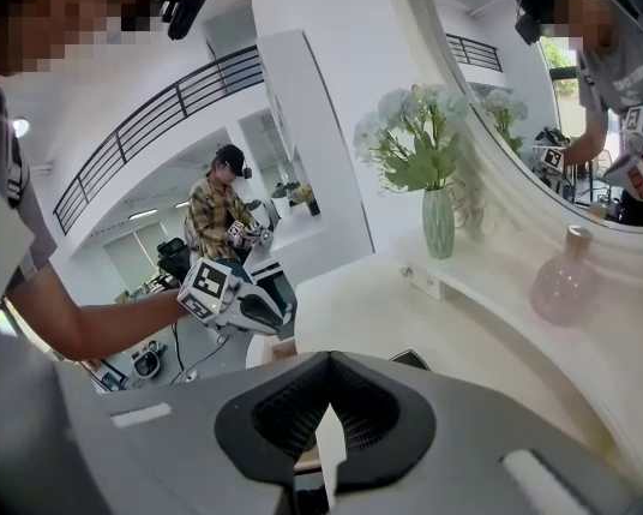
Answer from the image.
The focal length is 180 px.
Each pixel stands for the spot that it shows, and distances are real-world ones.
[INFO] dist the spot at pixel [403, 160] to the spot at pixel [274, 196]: 85.0 inches.
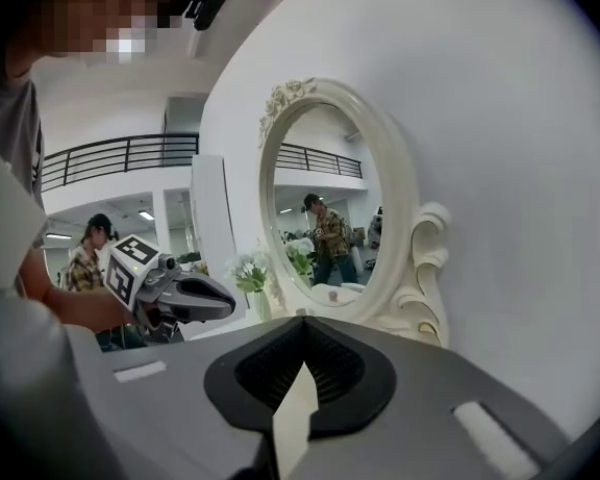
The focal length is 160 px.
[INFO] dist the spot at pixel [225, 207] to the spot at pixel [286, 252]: 33.5 inches.
